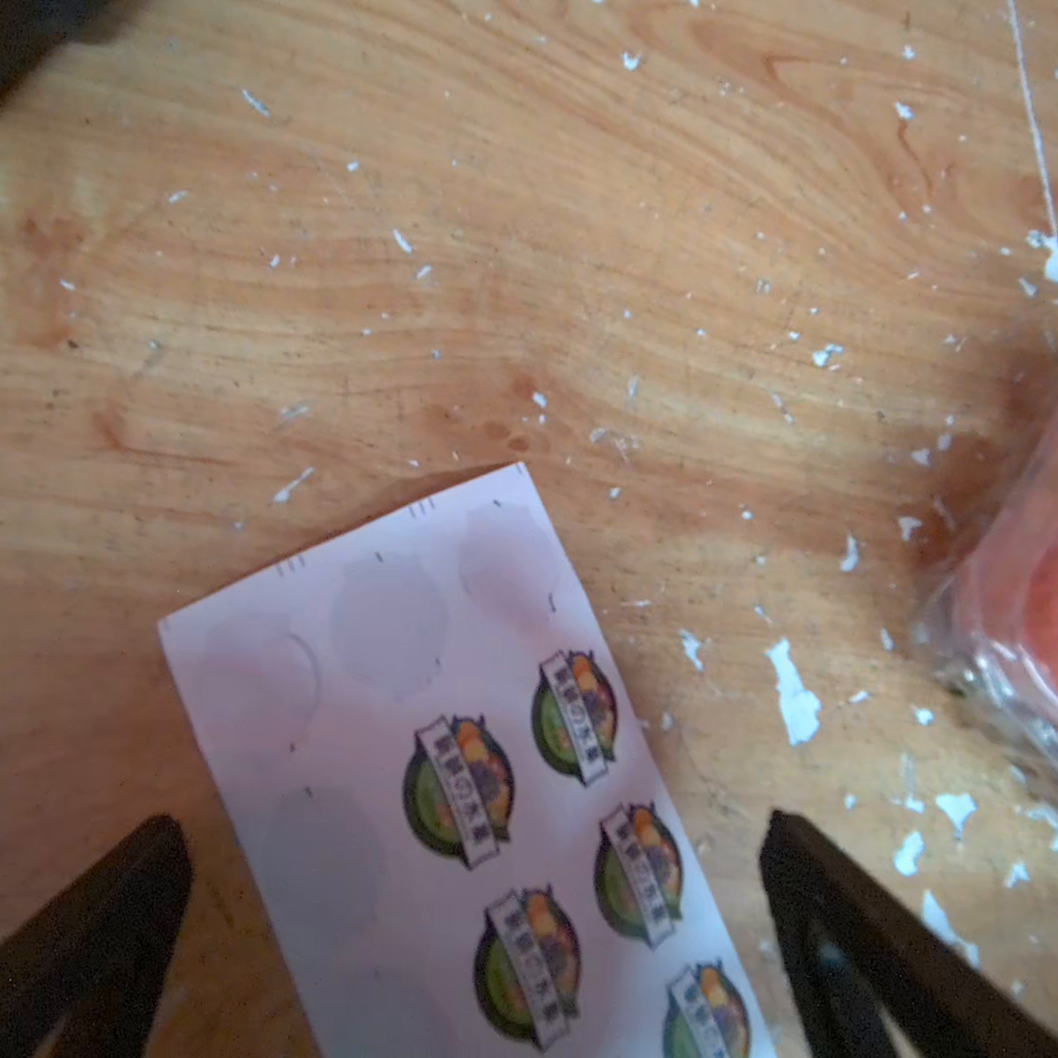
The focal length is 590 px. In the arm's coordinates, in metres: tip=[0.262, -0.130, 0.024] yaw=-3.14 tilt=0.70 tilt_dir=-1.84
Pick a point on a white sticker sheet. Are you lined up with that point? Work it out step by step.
White sticker sheet: pixel (417, 697)
Where the gripper would land if lowered vertically: (454, 825)
Error right in the picture: about -0.007 m
Error up in the picture: about 0.021 m
Picture right, in the arm's axes = (cos(yaw), sin(yaw)) = (cos(-3.14), sin(-3.14)) = (-1.000, -0.002)
Picture up, in the arm's axes = (-sin(yaw), cos(yaw)) = (0.002, -1.000)
Move = error right * picture right + error up * picture up = -0.007 * (-1.000, -0.002) + 0.021 * (0.002, -1.000) = (0.007, -0.021) m
New position = tip + move = (0.262, -0.130) + (0.007, -0.021) = (0.269, -0.151) m
Distance to move = sqrt(0.007^2 + (-0.021)^2) = 0.022 m
Lined up (within 0.02 m)? 0.022 >= 0.02, so no
